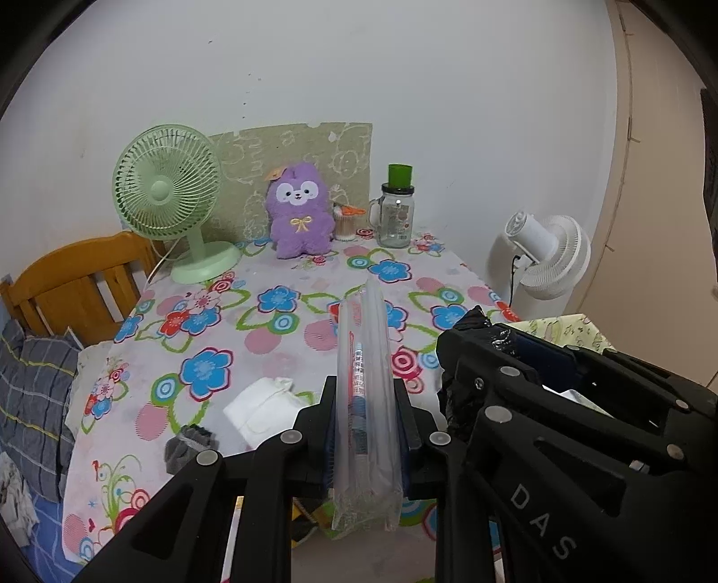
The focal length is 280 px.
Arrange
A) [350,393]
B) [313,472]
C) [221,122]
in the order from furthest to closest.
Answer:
[221,122], [350,393], [313,472]

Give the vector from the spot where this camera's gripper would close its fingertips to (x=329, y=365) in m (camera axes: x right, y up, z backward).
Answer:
(-0.040, -0.030, -0.206)

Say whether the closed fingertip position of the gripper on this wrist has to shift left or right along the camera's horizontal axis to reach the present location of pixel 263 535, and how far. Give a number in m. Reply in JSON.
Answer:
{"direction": "left", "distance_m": 0.020}

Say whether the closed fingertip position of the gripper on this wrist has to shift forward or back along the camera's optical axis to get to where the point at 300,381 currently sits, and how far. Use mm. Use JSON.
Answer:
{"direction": "forward", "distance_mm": 185}

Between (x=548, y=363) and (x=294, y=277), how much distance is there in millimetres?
459

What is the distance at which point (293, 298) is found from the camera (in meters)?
0.445

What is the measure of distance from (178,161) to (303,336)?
13.82 inches

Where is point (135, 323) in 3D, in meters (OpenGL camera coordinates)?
(-0.416, -0.019, -0.381)

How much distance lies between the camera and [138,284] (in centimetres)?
60.8

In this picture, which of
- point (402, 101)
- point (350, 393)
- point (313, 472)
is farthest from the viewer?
point (402, 101)

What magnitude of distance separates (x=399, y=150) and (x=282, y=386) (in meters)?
0.615

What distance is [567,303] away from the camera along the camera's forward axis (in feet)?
3.645

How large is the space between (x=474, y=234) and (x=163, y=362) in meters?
0.868

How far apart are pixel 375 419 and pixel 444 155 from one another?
2.440ft

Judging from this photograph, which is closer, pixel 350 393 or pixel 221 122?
pixel 350 393

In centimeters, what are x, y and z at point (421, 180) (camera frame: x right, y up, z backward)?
(15.9, 35.6, -66.6)

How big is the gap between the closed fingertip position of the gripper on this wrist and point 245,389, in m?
0.195

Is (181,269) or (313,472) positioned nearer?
(313,472)

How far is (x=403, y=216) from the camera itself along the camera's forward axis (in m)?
0.569

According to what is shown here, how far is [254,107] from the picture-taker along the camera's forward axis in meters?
0.459

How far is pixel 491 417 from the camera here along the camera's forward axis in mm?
57

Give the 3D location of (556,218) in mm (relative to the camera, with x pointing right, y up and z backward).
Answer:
(616, 301, -677)

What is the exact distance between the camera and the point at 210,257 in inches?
20.73

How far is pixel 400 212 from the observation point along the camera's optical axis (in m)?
0.562

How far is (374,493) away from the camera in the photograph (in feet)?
0.226

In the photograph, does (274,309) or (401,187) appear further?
(401,187)

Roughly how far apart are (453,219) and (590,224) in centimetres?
78.5
